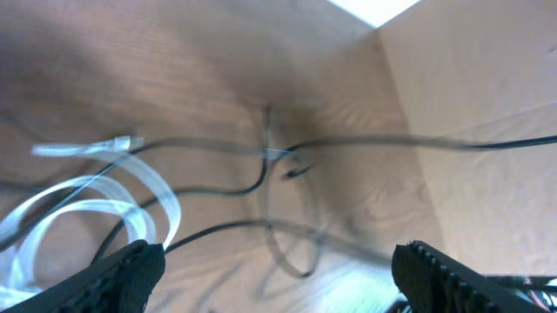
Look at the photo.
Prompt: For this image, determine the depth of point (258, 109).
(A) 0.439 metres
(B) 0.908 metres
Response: A

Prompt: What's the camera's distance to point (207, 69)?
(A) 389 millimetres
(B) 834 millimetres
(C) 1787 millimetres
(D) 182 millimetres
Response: A

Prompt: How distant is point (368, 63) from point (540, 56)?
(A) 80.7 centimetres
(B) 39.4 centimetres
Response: B

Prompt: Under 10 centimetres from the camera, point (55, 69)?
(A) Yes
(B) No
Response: B

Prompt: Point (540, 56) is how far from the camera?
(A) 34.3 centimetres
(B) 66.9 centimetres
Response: B

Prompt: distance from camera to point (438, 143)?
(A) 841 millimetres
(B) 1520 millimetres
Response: A

